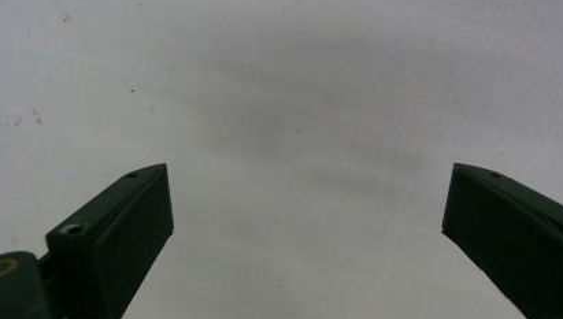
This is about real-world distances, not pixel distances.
Q: distance between the spot at pixel <254, 201> and the spot at pixel <148, 279>? Answer in a sentence.
Taking depth into account, the spot at pixel <254, 201> and the spot at pixel <148, 279> are 8.2cm apart.
Estimate how far from the lens the spot at pixel <148, 279> is. Answer in a sentence.
The distance from the camera to the spot at pixel <148, 279> comes out to 16.2cm.
what's the real distance the spot at pixel <478, 285> to the spot at pixel <374, 186>
Answer in a sentence.
The Euclidean distance from the spot at pixel <478, 285> to the spot at pixel <374, 186> measures 6.5cm.
How far is the spot at pixel <219, 119> from where the picture was taken? Answer in a sentence.
The photo places the spot at pixel <219, 119> at a depth of 12.2cm.
Determine whether the spot at pixel <280, 181> is positioned at a distance of less than 10cm from the camera. Write 1 for yes and 0 for no.
0
